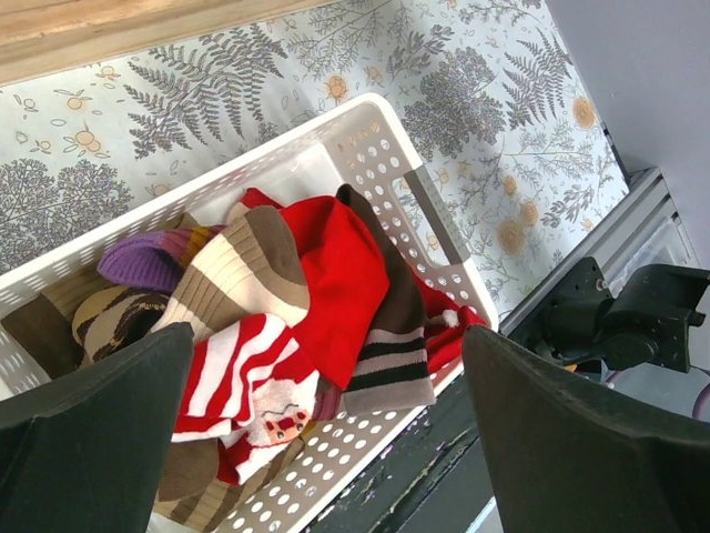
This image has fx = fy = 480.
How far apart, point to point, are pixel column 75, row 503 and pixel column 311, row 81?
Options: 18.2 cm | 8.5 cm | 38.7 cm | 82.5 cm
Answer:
38.7 cm
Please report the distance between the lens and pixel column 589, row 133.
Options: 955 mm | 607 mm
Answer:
607 mm
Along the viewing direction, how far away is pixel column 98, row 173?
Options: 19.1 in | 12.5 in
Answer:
12.5 in
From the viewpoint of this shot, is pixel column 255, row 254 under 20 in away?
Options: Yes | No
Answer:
Yes
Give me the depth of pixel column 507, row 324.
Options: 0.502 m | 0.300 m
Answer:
0.502 m
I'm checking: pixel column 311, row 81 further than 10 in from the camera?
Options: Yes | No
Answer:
Yes
